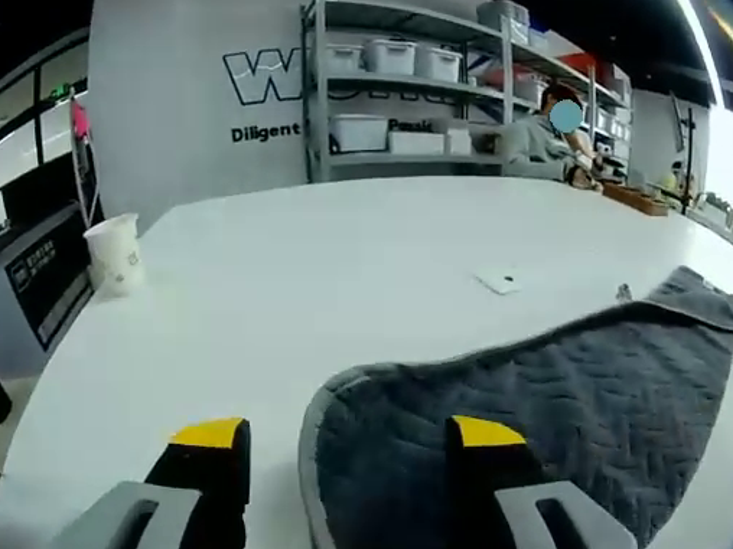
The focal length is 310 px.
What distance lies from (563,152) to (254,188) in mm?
2119

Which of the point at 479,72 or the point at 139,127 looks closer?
the point at 139,127

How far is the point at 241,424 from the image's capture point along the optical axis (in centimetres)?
9.4

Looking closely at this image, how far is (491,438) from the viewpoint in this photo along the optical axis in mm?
88

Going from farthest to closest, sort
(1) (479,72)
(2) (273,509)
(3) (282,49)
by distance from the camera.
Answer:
(1) (479,72) > (3) (282,49) > (2) (273,509)

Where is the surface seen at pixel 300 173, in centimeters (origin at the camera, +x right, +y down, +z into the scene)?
(-51.5, -81.3, 231.8)

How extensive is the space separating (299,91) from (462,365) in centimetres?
245.0

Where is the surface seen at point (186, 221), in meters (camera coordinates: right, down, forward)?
(-0.360, -0.112, 0.535)

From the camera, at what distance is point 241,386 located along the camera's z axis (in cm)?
17.6

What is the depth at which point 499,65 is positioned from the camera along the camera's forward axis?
226.7 cm

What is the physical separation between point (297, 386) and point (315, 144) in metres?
2.260

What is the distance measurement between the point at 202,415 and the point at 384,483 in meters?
0.117

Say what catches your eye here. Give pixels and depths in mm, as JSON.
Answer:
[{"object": "white table", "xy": [309, 260], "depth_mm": 349}]

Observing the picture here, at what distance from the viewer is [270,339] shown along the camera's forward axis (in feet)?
0.720

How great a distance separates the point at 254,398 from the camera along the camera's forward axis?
16.8 cm

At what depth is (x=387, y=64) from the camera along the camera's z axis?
1.619 meters

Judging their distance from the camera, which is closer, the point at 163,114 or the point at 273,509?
the point at 273,509

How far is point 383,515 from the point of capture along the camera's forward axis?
9.2 cm
